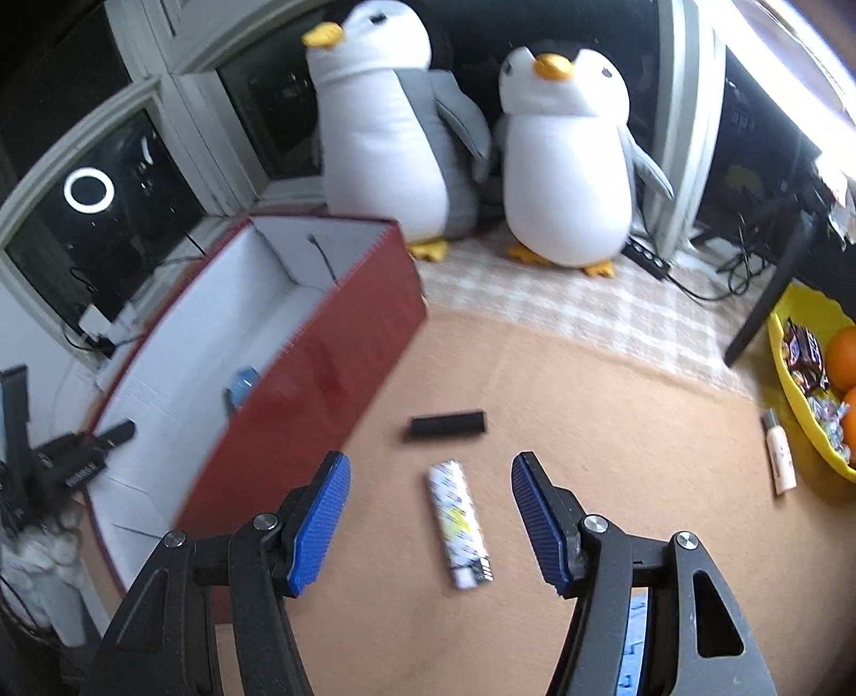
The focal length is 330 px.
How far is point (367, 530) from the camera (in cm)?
20.3
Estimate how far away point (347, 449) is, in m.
0.24
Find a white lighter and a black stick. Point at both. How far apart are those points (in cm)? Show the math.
White lighter: pixel (459, 522), depth ≈ 18.7 cm
Black stick: pixel (446, 425), depth ≈ 21.9 cm
Gap in the image plane ≈ 5.6 cm
Depth gap = 21.9 - 18.7 = 3.2 cm
Straight-line distance = √(gap in the image plane² + depth gap²) = √(5.6² + 3.2²) = 6.4 cm
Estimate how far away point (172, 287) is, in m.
0.45
